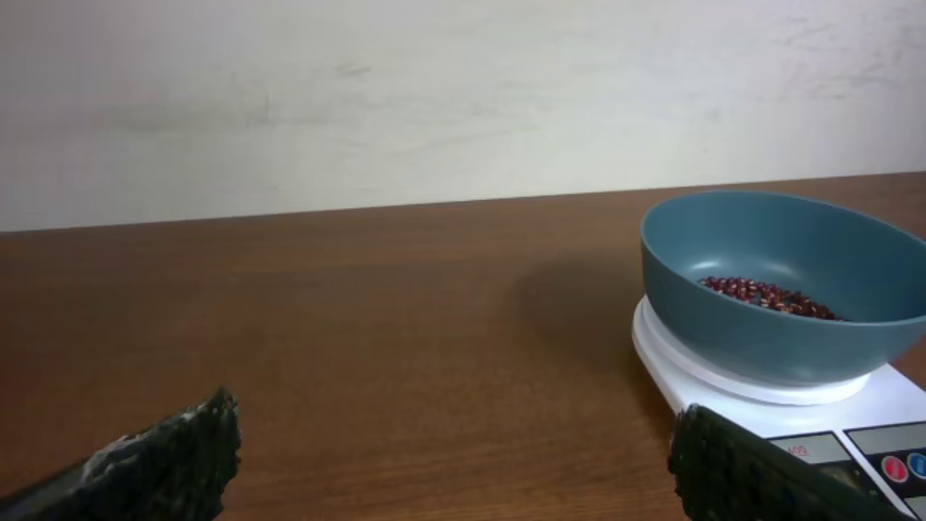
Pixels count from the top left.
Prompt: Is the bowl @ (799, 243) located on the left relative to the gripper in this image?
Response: no

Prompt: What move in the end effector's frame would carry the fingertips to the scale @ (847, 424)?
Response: right by 8.8 inches; down by 5.2 inches; forward by 5.1 inches

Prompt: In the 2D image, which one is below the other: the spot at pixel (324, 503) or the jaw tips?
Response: the spot at pixel (324, 503)

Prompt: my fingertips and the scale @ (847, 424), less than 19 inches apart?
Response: yes

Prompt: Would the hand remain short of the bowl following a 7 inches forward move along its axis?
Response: yes

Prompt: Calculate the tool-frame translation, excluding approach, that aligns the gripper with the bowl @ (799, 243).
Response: right by 9.9 inches; down by 2.8 inches

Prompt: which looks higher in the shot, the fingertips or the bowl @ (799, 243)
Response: the bowl @ (799, 243)

